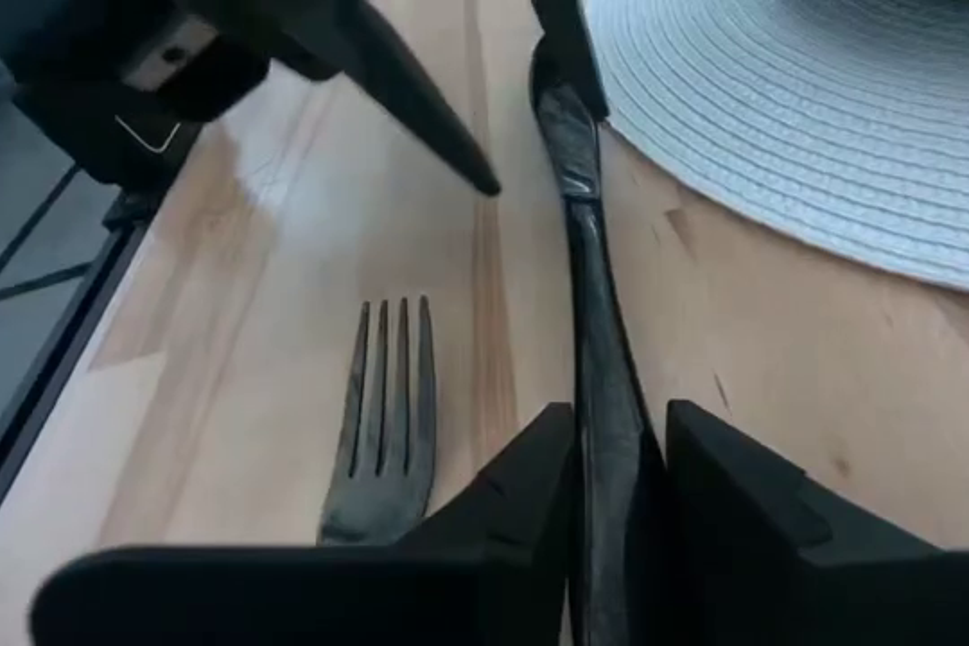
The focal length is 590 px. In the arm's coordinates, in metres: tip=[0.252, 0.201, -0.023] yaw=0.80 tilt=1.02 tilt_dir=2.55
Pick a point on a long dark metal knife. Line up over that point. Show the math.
Long dark metal knife: at (593, 359)
Spot straight below the gripper: (622, 427)
Offset right in the picture ≈ -0.003 m
Offset up in the picture ≈ 0.011 m
Picture right, in the arm's axes = (cos(yaw), sin(yaw)) = (cos(0.80), sin(0.80)) = (0.697, 0.717)
Picture up, in the arm's axes = (-sin(yaw), cos(yaw)) = (-0.717, 0.697)
Move = offset right · picture right + offset up · picture up = -0.003 · (0.697, 0.717) + 0.011 · (-0.717, 0.697) = (-0.010, 0.006) m
New position = tip + move = (0.252, 0.201) + (-0.010, 0.006) = (0.242, 0.207) m
Distance to move = √((-0.010)² + 0.006²) = 0.012 m
Lined up to begin with (within 0.02 m)? 0.012 < 0.02, so yes
